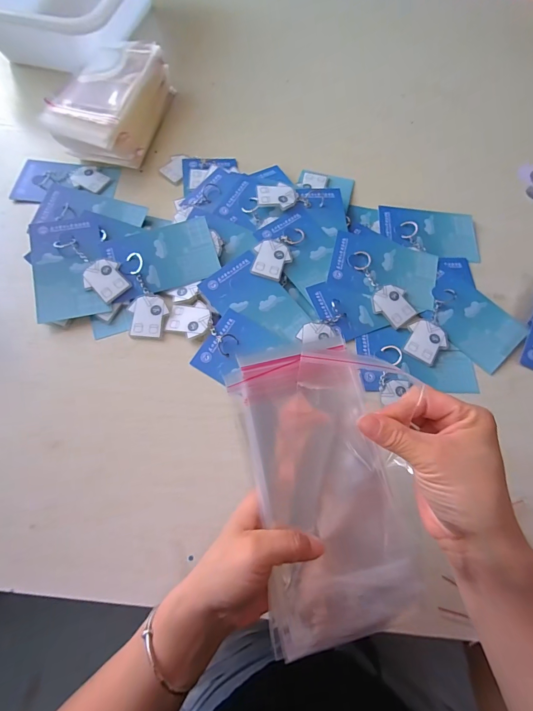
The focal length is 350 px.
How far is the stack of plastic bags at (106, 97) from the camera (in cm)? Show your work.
Edges: (45, 106), (167, 105)
True size ~ 18.3 cm
Size in pixels = sqrt((167 - 45)**2 + (106 - 105)**2) = 122 px
Depth = focal length * true size / size in pixels = 350 * 18.3 / 122 = 52.5 cm
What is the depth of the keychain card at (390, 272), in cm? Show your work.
Edges: (327, 278), (436, 277)
True size ~ 13.5 cm
Size in pixels = sqrt((436 - 327)**2 + (278 - 277)**2) = 109 px
Depth = focal length * true size / size in pixels = 350 * 13.5 / 109 = 43.3 cm
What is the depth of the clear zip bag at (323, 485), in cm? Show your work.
Edges: (294, 346), (347, 642)
True size ~ 21.6 cm
Size in pixels = sqrt((347 - 294)**2 + (642 - 346)**2) = 301 px
Depth = focal length * true size / size in pixels = 350 * 21.6 / 301 = 25.1 cm
